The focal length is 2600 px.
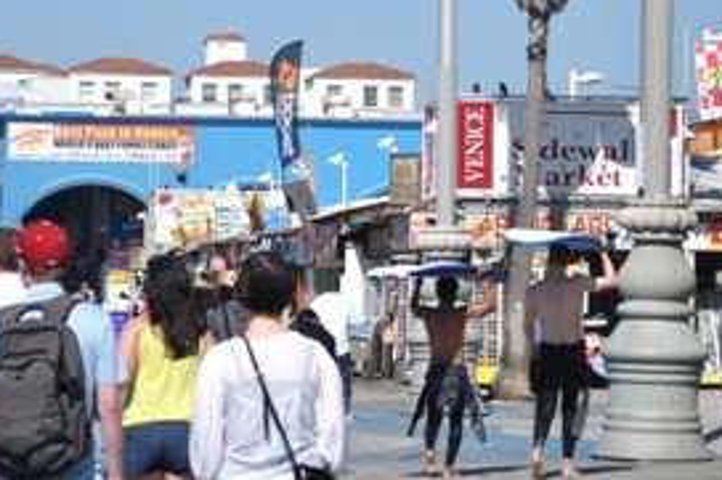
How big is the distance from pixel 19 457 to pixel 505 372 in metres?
30.2

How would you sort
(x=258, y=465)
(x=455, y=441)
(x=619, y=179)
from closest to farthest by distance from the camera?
1. (x=258, y=465)
2. (x=455, y=441)
3. (x=619, y=179)

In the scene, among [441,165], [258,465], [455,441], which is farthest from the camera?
[441,165]

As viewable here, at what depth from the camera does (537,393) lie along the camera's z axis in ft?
67.9

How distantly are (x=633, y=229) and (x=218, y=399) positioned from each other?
1521 centimetres

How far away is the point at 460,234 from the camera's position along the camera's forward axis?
34.9 m

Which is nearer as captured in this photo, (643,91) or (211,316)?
(211,316)

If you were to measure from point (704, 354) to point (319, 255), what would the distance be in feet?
94.3

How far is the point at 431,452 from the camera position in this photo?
71.1 ft

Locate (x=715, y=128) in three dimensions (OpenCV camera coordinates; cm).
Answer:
(625, -196, 4578)

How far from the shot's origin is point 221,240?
71.5 m

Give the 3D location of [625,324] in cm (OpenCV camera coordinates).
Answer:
(233, 75, 2301)

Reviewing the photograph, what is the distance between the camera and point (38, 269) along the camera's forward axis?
9.66 metres

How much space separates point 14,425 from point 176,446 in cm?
294

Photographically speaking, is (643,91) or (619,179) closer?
(643,91)

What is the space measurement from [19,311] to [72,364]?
0.95 ft

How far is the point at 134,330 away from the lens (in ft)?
39.1

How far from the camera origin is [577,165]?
46.2 m

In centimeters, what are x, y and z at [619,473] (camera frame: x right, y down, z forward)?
(213, 192, 2153)

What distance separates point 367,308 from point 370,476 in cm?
3006

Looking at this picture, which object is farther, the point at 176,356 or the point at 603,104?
the point at 603,104

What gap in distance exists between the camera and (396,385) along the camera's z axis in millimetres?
45022

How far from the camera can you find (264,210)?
67.5 metres
